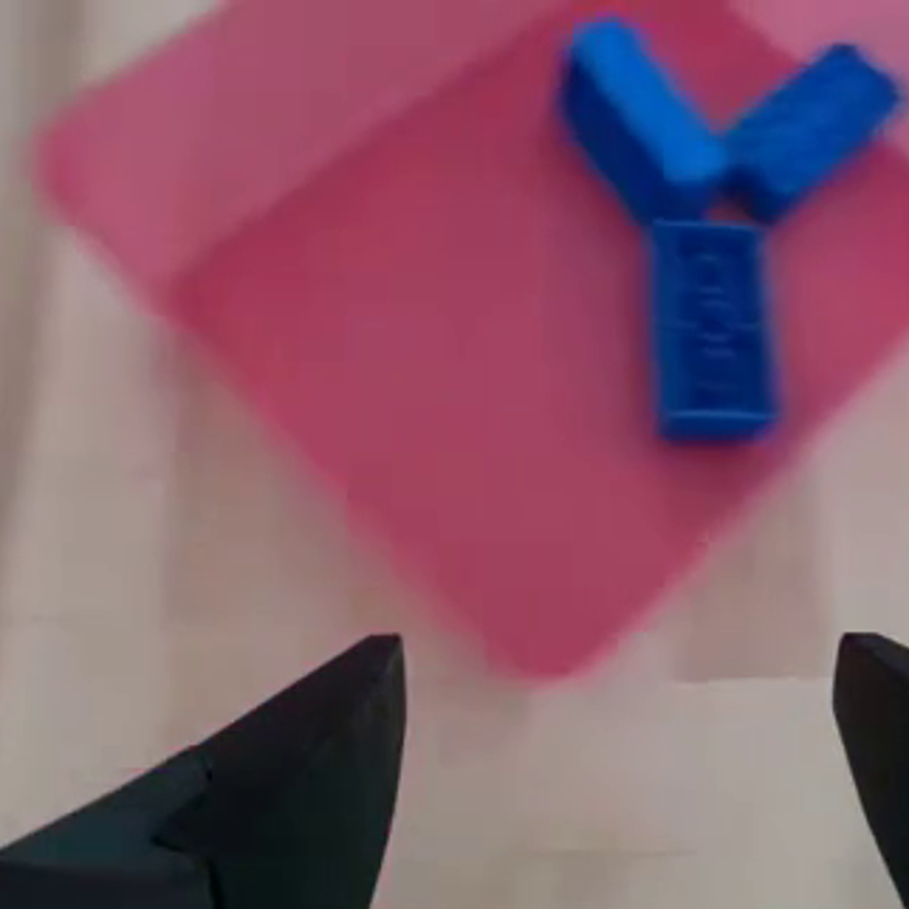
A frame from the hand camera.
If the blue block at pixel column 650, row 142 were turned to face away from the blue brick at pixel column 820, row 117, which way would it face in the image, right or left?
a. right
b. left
b

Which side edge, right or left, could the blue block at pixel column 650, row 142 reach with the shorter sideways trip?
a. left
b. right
b

